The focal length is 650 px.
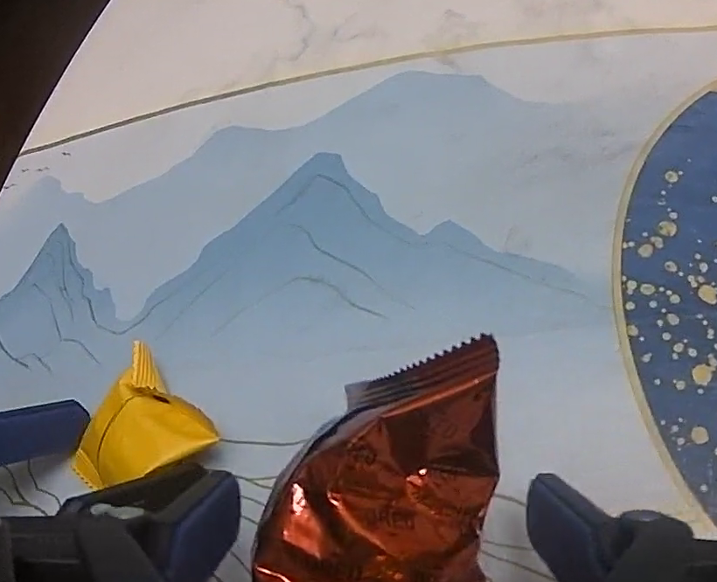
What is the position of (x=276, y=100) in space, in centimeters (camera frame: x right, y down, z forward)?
(-3.8, -8.9, 29.4)

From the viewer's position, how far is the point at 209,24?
34.8cm

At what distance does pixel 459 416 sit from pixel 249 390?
0.388 feet

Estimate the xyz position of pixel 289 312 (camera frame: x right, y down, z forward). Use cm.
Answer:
(-2.5, 0.8, 23.3)

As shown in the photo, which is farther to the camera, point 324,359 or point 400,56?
point 400,56

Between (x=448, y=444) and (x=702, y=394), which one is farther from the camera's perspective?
(x=702, y=394)

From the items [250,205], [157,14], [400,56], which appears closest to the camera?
[250,205]

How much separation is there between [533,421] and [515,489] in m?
0.022

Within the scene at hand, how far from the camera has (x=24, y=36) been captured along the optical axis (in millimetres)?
2048

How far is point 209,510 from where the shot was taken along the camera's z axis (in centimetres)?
11.2

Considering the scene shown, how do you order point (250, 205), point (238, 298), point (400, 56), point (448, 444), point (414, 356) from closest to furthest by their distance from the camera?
point (448, 444) → point (414, 356) → point (238, 298) → point (250, 205) → point (400, 56)

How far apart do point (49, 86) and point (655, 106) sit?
76.54 inches

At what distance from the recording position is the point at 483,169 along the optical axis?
0.795 feet

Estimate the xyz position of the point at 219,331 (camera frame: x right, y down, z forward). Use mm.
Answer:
(-51, 15, 237)

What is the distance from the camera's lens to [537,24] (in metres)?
0.277

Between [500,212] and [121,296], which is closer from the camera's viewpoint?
[500,212]

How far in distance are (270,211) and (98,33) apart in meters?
0.235

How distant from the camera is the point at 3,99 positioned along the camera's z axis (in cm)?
183.7

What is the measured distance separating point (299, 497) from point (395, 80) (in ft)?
0.686

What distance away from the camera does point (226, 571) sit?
0.623ft

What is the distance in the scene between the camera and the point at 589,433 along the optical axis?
0.182 metres

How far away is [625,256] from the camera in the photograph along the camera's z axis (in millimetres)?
208

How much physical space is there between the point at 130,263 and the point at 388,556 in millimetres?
194
